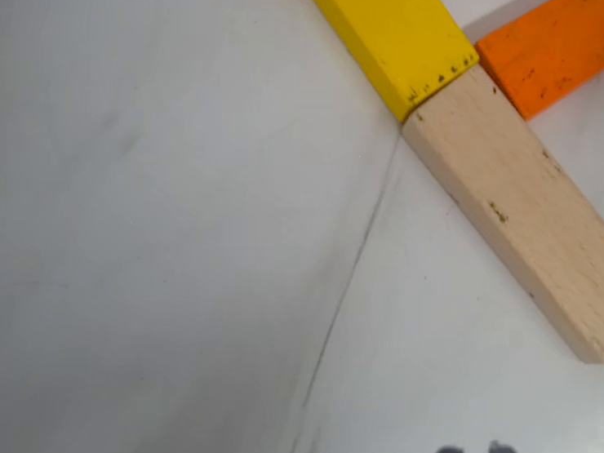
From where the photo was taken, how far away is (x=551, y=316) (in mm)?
154

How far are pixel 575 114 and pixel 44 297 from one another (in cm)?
15.9

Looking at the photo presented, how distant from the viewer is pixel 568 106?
0.172m

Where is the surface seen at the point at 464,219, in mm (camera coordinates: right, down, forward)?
(50, -2, 163)

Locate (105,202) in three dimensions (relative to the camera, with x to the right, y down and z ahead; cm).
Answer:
(-4.6, -0.7, 16.3)

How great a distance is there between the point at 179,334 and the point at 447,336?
0.070 m

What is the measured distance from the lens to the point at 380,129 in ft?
0.551

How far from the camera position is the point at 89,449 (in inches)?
6.02

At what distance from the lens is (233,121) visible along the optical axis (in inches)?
6.59

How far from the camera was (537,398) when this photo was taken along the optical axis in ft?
0.509

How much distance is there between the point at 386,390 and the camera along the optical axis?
15.5 cm

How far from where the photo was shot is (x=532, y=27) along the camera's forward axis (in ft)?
0.529

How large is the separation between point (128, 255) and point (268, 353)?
42 mm

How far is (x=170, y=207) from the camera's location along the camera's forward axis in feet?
0.534

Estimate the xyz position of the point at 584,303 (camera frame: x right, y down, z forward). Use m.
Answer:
(0.080, 0.022, 0.145)

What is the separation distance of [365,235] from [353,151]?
0.024 m

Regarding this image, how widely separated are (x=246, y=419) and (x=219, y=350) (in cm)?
1.7

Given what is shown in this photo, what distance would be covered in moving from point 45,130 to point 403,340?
0.106m
